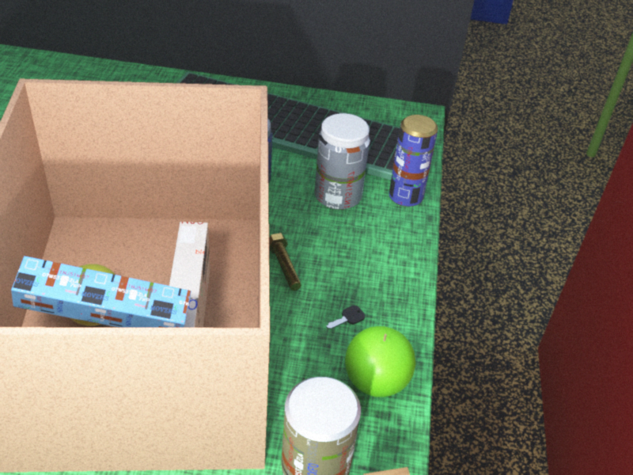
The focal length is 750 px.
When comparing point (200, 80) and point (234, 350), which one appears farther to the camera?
point (200, 80)

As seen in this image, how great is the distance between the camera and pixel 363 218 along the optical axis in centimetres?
110.1

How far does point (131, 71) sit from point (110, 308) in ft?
2.308

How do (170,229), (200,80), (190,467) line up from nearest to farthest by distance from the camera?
1. (190,467)
2. (170,229)
3. (200,80)

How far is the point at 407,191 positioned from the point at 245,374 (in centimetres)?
50.3

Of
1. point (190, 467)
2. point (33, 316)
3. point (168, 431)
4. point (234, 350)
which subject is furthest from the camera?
point (33, 316)

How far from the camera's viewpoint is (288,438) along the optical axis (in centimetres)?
73.2

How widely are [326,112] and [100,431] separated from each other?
706mm

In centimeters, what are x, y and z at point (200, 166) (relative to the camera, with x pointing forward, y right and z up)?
(100.7, -15.6, 9.5)

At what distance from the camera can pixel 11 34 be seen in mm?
1376

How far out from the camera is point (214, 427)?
0.736m

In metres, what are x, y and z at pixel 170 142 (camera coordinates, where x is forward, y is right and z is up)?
(0.978, -0.190, 0.123)

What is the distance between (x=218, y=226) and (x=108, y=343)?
1.427 feet

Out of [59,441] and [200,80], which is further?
[200,80]

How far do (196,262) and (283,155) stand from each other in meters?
0.361

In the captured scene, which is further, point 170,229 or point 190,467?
point 170,229

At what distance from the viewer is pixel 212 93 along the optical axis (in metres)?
0.930

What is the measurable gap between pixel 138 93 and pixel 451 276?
115.3 centimetres

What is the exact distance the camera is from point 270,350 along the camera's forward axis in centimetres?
91.0

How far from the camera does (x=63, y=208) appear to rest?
104.4 cm

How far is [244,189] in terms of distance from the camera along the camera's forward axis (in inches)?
40.87

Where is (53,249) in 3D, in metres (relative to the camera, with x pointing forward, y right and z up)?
(1.006, -0.353, -0.016)

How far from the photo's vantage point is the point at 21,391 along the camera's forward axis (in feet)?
2.232
